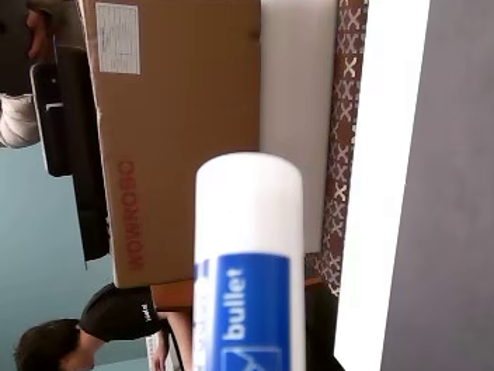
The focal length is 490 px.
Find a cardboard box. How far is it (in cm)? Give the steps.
Location: (176, 55)
Edges: (100, 137), (257, 137)
Size in the image = 257 - 100 = 157 px
True size ≈ 19.6 cm
Depth = focal length * true size / size in the image = 490 * 19.6 / 157 = 61.2 cm
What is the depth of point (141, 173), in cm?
61.4
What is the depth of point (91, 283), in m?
2.461
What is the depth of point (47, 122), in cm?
57.7
